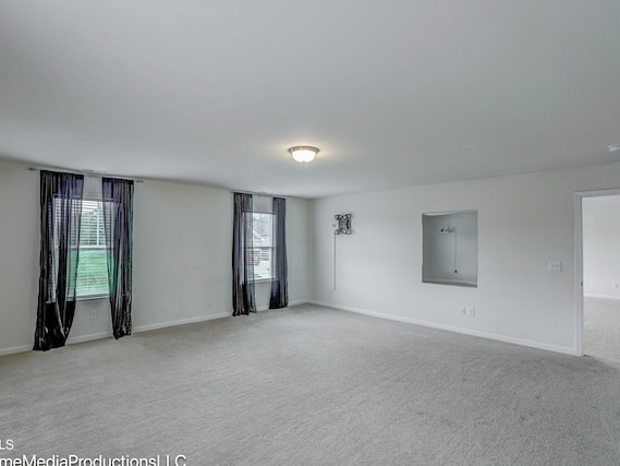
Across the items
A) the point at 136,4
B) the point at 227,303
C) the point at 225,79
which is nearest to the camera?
the point at 136,4

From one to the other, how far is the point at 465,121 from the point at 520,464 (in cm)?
238

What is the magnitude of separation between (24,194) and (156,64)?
3673mm

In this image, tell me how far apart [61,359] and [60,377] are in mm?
616

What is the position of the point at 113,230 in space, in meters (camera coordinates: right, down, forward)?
(-2.77, -0.03, 5.00)

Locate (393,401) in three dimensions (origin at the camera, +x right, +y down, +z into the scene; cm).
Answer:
(72, 144, 308)

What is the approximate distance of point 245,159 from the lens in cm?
409

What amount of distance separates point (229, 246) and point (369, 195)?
273 cm

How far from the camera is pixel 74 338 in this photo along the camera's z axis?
4.70 meters

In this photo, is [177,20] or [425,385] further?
[425,385]

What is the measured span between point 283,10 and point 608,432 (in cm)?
344

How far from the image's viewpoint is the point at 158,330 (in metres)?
5.39

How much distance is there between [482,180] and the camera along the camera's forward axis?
206 inches

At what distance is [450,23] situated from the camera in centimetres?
158

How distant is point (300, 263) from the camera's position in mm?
7576

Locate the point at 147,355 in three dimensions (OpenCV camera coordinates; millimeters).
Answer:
(-1943, 1459, 4243)

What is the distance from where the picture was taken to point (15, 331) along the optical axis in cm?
429

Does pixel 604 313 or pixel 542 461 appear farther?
pixel 604 313

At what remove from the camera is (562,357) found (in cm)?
427

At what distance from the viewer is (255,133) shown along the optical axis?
3.11 m

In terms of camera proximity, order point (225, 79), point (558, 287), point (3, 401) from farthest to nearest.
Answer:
1. point (558, 287)
2. point (3, 401)
3. point (225, 79)

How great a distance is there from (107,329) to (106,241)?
124 cm

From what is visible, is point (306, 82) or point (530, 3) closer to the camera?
point (530, 3)
